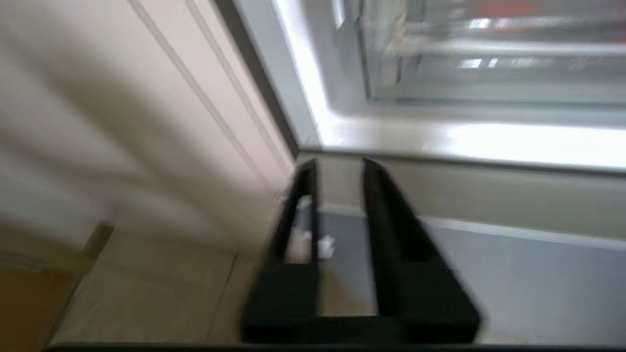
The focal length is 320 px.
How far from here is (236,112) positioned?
37.6 centimetres

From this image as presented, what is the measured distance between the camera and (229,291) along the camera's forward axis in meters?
1.128

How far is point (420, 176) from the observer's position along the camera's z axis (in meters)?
0.321

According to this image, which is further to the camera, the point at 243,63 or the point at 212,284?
the point at 212,284

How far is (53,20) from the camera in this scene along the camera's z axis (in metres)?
0.303

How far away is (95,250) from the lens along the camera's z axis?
4.281 ft

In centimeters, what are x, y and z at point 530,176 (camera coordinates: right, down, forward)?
(20.5, -0.2, 29.8)

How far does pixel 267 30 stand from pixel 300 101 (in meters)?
0.083

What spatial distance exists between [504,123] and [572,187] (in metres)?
0.089

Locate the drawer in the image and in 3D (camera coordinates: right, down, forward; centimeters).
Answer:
(489, 73), at (15.3, -9.3, 27.4)

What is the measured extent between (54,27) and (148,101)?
4.41 inches

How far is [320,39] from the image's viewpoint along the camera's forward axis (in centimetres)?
24.6

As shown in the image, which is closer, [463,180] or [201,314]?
[463,180]

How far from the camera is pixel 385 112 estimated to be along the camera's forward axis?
1.001 feet

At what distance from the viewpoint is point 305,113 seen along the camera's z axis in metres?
0.320

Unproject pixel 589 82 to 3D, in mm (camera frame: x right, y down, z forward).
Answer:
(223, -78, 253)

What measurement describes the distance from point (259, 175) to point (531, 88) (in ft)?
1.237

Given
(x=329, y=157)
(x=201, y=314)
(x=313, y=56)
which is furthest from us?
(x=201, y=314)
